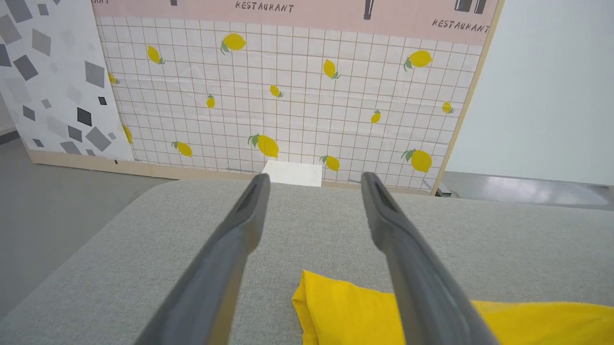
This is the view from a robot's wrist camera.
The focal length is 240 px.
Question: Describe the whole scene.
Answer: Two gripper fingers reach over a grey surface, with bright yellow fabric lying at the bottom of the view. Behind it stands a white grid-patterned backdrop with lemons and a pink strip reading "RESTAURANT" along the top. A panel with scattered grey squares is on the left, and a pale plain area is on the right.

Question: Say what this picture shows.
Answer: An open two-fingered gripper is seen over a grey surface with a yellow cloth, facing a backdrop printed with lemons.

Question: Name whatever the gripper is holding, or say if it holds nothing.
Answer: Nothing; the gripper is open.

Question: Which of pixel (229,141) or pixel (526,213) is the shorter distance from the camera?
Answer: pixel (526,213)

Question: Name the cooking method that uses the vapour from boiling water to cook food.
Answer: Steaming

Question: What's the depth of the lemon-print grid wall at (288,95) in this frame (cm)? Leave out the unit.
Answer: 81.3

